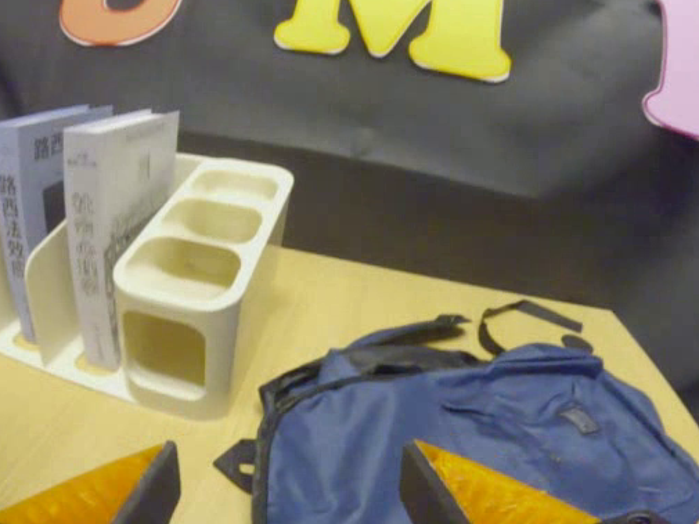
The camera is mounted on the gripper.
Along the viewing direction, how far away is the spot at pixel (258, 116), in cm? 71.2 cm
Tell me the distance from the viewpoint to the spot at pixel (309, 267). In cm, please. 74.9 cm
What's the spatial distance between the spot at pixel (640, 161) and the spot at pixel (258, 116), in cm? 62.8 cm
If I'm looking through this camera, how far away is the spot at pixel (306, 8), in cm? 63.1 cm
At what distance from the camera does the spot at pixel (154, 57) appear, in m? 0.694 m
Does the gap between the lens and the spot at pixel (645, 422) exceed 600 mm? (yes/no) no
